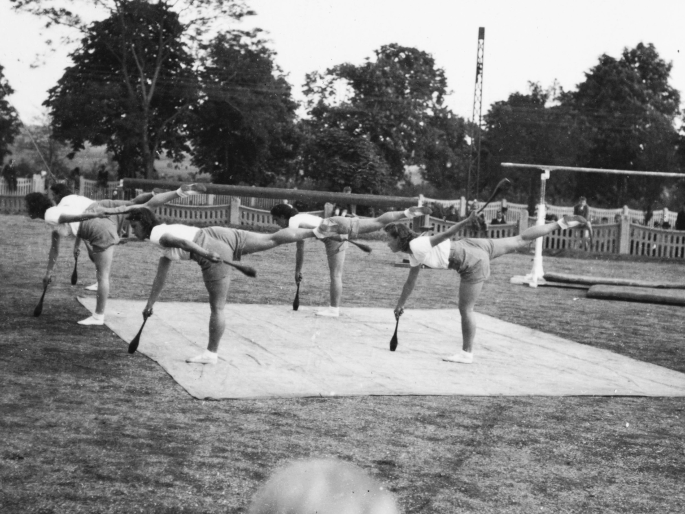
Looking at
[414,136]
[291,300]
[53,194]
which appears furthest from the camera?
[414,136]

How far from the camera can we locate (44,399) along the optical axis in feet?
20.3

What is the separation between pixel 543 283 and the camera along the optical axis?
1737 centimetres

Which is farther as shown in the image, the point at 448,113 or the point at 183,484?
the point at 448,113

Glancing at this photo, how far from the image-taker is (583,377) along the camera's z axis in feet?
26.5

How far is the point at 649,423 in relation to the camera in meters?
6.49

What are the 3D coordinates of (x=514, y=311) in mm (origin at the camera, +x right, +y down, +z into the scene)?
(2689, 851, 13233)

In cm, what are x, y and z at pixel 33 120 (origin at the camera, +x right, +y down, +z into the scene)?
(-2284, -1013, 6207)

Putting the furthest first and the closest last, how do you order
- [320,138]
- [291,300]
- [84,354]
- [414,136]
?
1. [414,136]
2. [320,138]
3. [291,300]
4. [84,354]

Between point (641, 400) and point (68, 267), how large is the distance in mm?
11201

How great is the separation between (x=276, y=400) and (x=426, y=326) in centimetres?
460

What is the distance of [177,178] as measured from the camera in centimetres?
3161

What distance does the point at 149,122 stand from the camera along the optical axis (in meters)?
30.7

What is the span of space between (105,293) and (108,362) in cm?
195

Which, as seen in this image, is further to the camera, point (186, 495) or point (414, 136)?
point (414, 136)

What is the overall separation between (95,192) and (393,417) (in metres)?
30.9

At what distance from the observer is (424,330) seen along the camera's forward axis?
1058cm

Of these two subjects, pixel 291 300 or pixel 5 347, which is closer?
pixel 5 347

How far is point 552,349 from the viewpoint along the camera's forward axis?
9.59 metres

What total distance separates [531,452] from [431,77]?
43.4m

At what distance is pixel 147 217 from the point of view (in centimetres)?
764

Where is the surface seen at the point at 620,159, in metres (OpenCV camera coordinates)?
(16.89, -5.96, 51.63)

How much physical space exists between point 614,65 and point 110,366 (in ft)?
174
